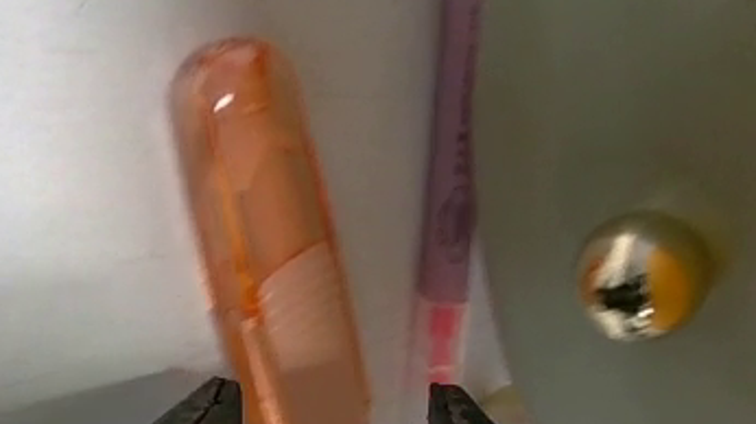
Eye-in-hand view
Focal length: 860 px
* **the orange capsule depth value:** 142 millimetres
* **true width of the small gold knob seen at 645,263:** 22 millimetres
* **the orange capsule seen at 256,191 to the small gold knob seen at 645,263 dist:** 67 millimetres
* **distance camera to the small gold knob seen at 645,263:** 145 millimetres
